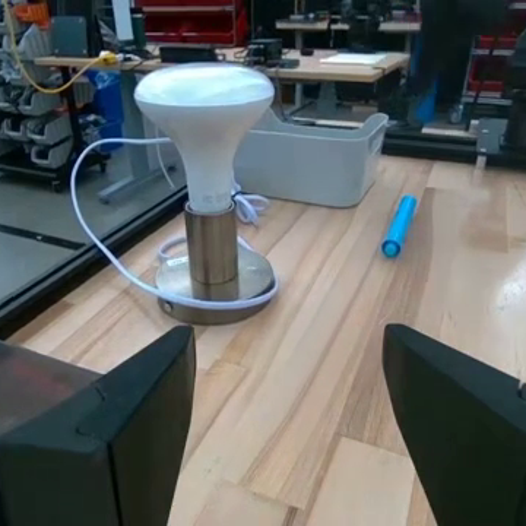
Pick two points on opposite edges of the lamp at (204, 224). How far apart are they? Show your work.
Real span: about 18.5 cm
Edges: (204, 65), (204, 323)
Apparent span = 323 - 65 = 258 px
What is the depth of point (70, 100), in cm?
300.9
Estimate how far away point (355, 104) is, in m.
2.52
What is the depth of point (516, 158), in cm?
64.0
